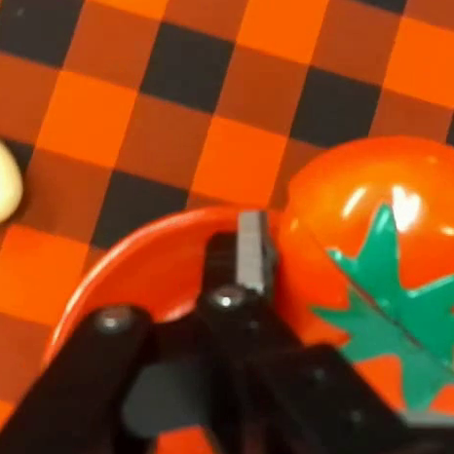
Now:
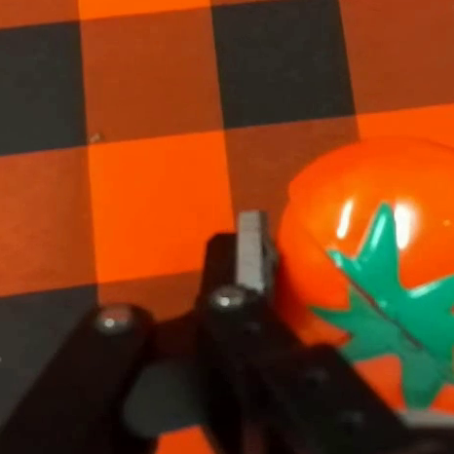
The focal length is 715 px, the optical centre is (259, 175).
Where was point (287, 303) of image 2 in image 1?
moved
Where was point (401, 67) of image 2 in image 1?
out of view
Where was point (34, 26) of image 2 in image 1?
out of view
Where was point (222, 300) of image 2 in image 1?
on the gripper
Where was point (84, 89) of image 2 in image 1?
out of view
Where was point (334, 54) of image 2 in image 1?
out of view
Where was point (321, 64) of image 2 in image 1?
out of view
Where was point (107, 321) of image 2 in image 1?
on the gripper
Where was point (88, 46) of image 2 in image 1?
out of view
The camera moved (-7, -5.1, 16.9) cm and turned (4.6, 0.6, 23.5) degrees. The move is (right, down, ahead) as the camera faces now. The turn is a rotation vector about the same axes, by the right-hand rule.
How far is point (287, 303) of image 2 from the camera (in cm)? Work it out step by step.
In image 1: it moved, so can't triangulate
Depth by eye ≈ 14.9 cm
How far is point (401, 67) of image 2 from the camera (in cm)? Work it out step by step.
In image 1: out of view, so can't triangulate
Depth by eye ≈ 21.9 cm
